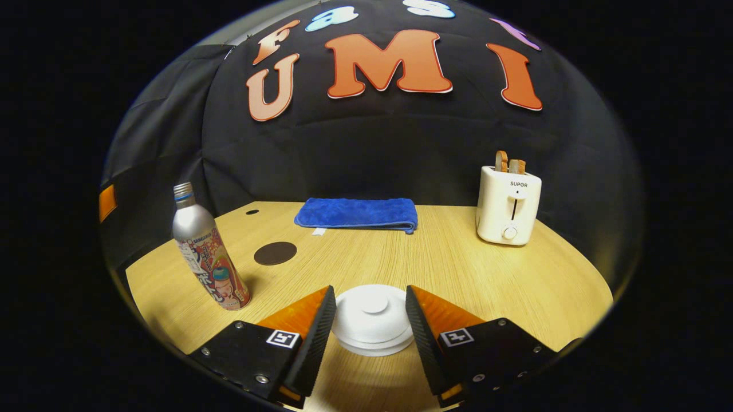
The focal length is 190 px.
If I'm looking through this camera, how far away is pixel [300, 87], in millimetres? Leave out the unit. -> 473
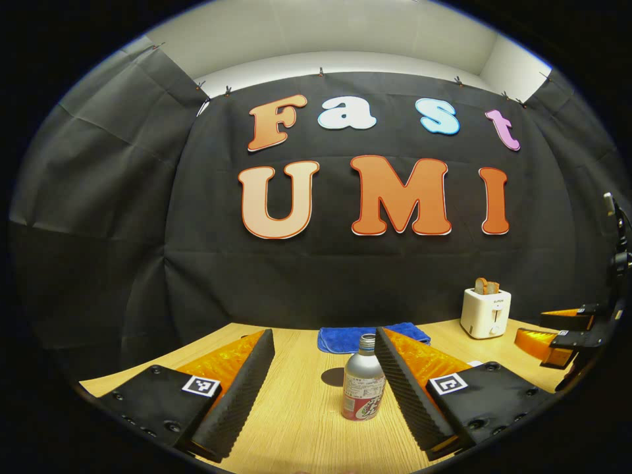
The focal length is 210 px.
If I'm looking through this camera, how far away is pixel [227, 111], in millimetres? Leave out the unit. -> 895
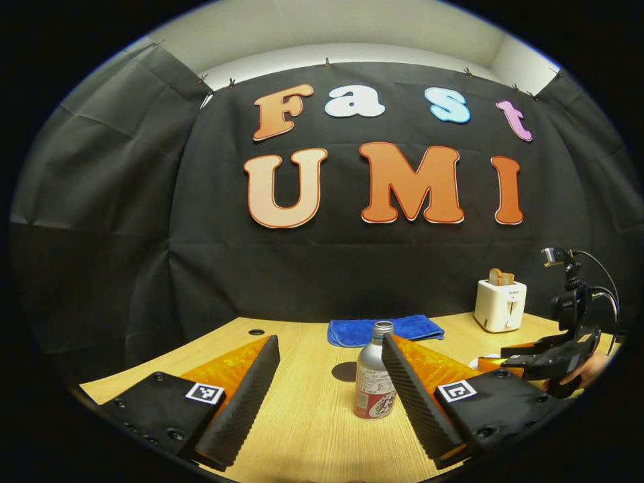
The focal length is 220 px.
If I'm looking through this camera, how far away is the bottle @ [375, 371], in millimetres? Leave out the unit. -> 224
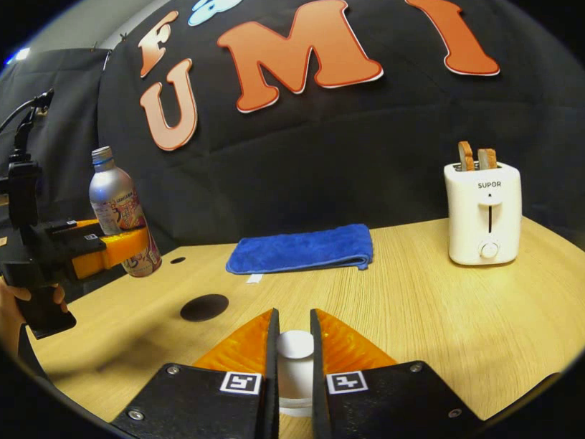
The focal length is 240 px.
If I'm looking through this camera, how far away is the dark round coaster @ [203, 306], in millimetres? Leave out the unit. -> 364
